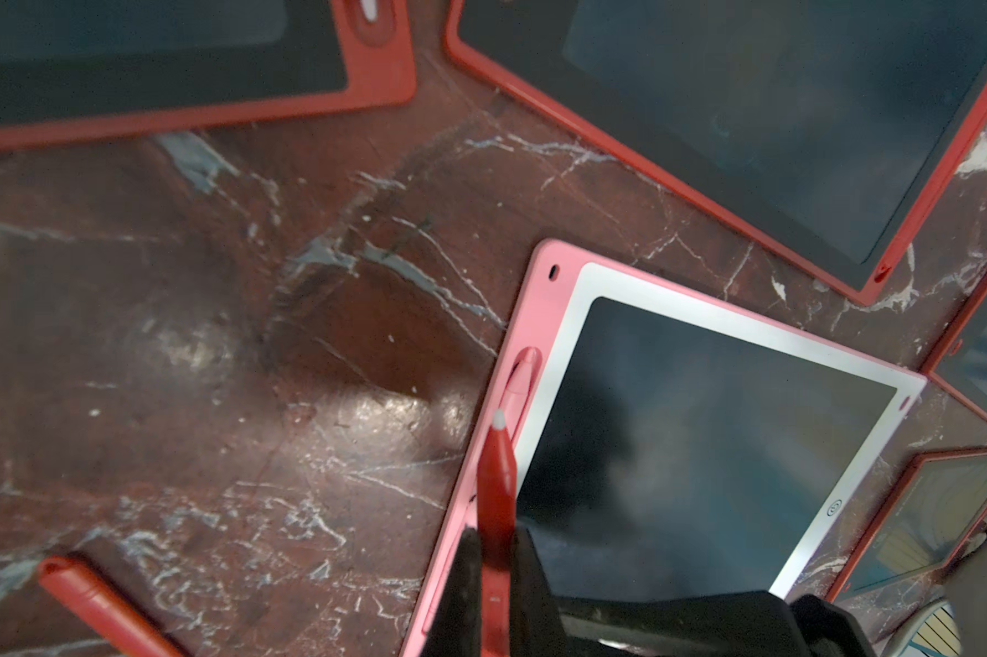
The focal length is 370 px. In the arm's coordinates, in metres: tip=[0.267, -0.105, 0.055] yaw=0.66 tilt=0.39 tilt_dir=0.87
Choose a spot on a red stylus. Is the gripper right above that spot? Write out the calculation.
Red stylus: pixel (69, 579)
Where the gripper would land: (494, 541)
Offset right in the image ≈ -0.105 m
Offset up in the image ≈ -0.012 m
Image right, in the arm's axes = (cos(yaw), sin(yaw)) = (cos(0.66), sin(0.66)) = (0.790, 0.613)
Image up, in the arm's axes = (-sin(yaw), cos(yaw)) = (-0.613, 0.790)
Move = offset right · image right + offset up · image up = -0.105 · (0.790, 0.613) + (-0.012) · (-0.613, 0.790) = (-0.076, -0.074) m
Target = tip + move = (0.267, -0.105) + (-0.076, -0.074) = (0.191, -0.179) m
Length of the move = √((-0.076)² + (-0.074)²) = 0.106 m
Lined up (within 0.02 m)? 0.106 ≥ 0.02, so no
